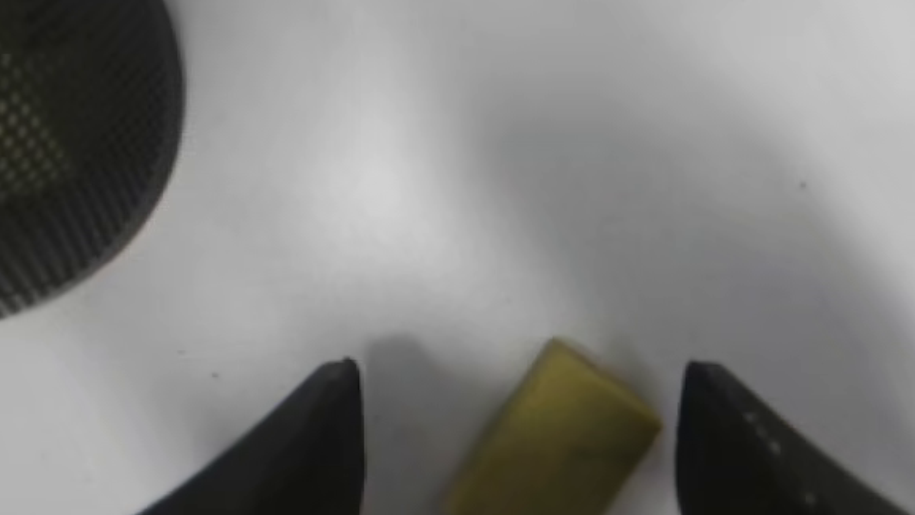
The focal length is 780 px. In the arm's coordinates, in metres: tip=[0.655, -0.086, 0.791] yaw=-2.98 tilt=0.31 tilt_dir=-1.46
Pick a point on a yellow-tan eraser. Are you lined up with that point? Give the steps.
Yellow-tan eraser: at (553, 460)
Going straight down, the gripper lands at: (518, 416)
Gap right in the picture ≈ 0.006 m
Gap up in the picture ≈ -0.007 m
Picture right, in the arm's axes = (cos(yaw), sin(yaw)) = (cos(-2.98), sin(-2.98)) = (-0.987, -0.161)
Picture up, in the arm's axes = (-sin(yaw), cos(yaw)) = (0.161, -0.987)
Move = gap right * picture right + gap up * picture up = 0.006 * (-0.987, -0.161) + (-0.007) * (0.161, -0.987) = (-0.007, 0.006) m
Goal = tip + move = (0.655, -0.086) + (-0.007, 0.006) = (0.648, -0.080) m
Length of the move = sqrt((-0.007)^2 + 0.006^2) = 0.009 m
Lined up (within 0.02 m)? 0.009 < 0.02, so yes
